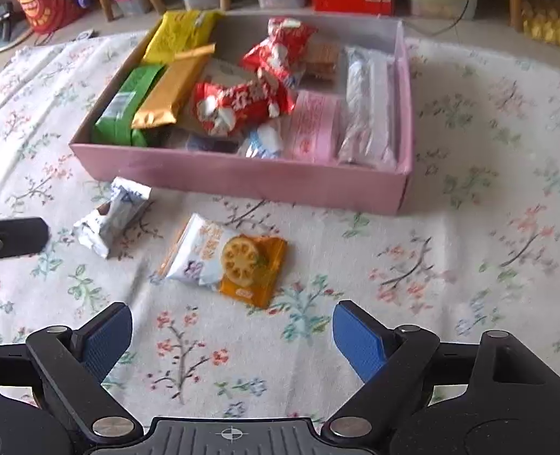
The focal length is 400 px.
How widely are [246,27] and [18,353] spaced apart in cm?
37.1

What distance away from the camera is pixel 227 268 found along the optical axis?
246mm

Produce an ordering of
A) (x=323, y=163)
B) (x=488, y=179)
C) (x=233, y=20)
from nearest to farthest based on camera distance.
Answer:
(x=323, y=163), (x=488, y=179), (x=233, y=20)

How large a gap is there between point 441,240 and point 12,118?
46.0 cm

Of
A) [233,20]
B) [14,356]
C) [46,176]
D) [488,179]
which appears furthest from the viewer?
[233,20]

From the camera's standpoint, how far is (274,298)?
0.800ft

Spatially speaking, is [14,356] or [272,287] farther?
[272,287]

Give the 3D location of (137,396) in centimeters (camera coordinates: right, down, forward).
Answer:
(-8.2, 10.1, 21.5)

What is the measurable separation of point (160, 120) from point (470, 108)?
25.9 centimetres

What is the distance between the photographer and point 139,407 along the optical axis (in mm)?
211

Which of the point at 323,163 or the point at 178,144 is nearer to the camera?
the point at 323,163

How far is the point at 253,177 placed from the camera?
0.870ft

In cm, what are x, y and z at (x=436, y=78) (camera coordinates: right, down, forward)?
(15.0, -13.7, 34.3)

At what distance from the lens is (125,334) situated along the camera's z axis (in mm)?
113

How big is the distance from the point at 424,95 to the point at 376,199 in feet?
0.458

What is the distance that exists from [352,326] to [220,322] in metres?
0.139

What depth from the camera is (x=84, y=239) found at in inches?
10.75

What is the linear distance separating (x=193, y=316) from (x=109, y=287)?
0.065 metres

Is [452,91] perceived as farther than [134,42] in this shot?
No

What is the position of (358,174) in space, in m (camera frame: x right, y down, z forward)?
(0.048, -0.032, 0.241)

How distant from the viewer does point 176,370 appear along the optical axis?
22.3 centimetres

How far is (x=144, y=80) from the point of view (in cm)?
30.7

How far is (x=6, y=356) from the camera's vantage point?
0.236 feet
